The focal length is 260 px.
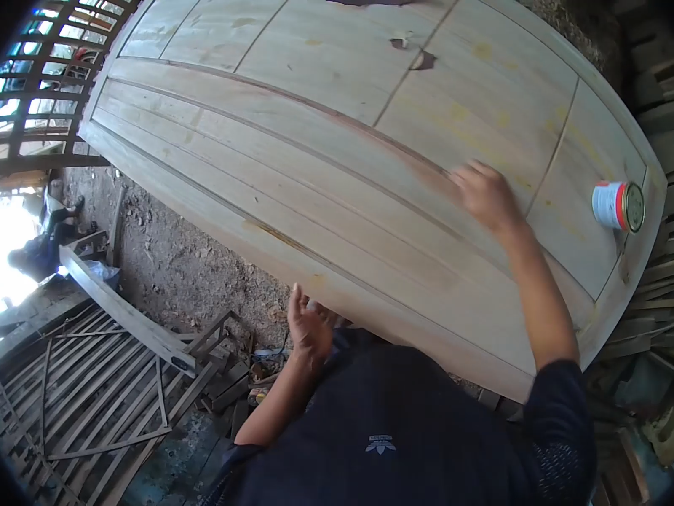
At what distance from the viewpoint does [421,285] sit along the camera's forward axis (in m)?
0.46

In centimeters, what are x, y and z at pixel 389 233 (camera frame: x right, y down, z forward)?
(9.4, -3.6, 45.8)

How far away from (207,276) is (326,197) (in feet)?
4.54

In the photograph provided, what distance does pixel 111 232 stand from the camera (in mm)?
1594

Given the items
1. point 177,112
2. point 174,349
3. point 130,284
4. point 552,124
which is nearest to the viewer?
point 552,124

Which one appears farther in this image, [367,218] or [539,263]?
[367,218]

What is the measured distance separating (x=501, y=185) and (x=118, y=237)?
2476 mm

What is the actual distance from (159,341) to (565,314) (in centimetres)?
164.5

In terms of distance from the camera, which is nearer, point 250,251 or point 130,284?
point 250,251

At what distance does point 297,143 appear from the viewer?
0.45 meters

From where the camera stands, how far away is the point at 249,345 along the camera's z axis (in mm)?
1600

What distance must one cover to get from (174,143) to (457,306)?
2.396ft

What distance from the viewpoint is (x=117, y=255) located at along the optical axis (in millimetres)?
1651

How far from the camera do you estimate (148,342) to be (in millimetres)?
1164

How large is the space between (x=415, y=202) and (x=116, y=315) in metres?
1.88

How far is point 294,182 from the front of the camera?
471 millimetres

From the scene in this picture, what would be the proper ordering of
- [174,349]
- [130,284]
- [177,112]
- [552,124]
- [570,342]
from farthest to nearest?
[130,284]
[174,349]
[177,112]
[552,124]
[570,342]

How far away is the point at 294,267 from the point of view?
0.50 metres

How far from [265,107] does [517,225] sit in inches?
19.77

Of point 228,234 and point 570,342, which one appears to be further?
point 228,234

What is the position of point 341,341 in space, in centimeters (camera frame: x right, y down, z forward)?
(0.9, 18.9, 53.6)

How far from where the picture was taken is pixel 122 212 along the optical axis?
1.53 m

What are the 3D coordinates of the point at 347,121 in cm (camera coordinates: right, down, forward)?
(1.7, -24.2, 43.1)
